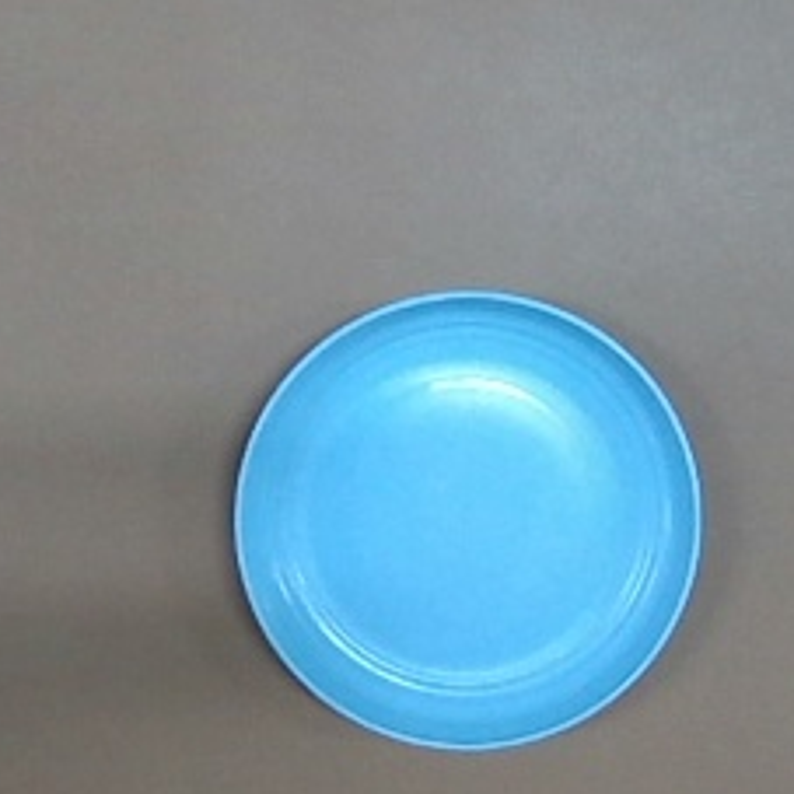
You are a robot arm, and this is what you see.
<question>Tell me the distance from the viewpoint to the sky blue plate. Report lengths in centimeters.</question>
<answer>59.0</answer>
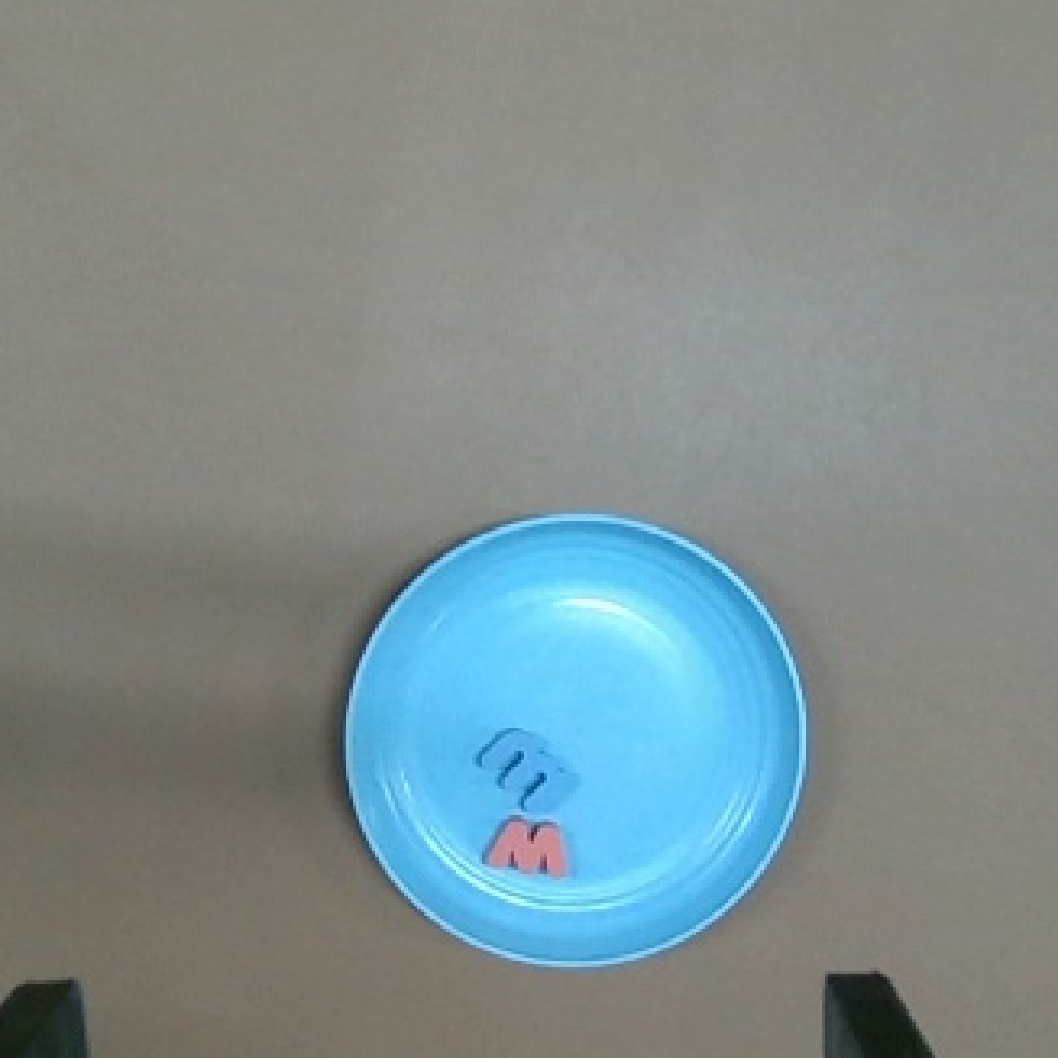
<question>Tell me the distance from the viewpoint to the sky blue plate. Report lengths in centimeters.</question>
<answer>55.2</answer>
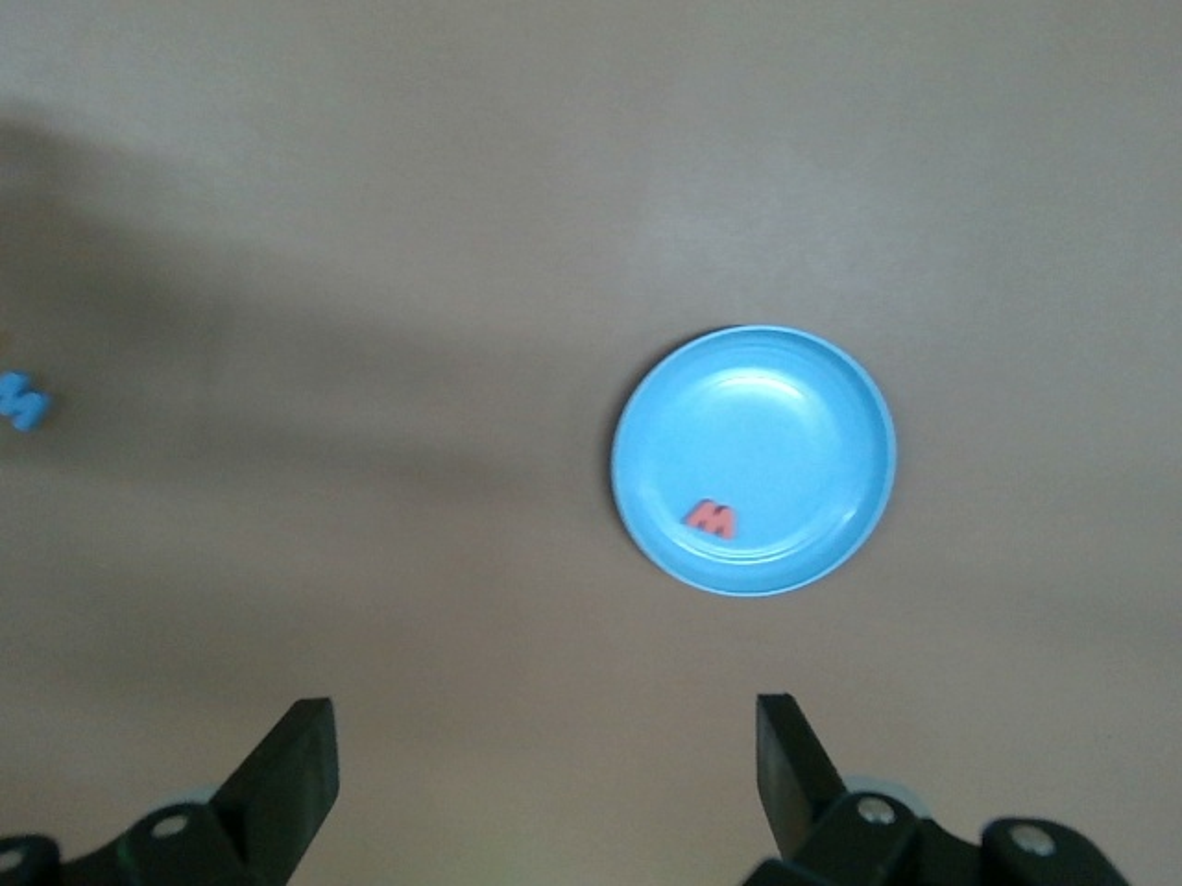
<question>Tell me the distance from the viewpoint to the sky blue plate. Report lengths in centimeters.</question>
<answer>51.9</answer>
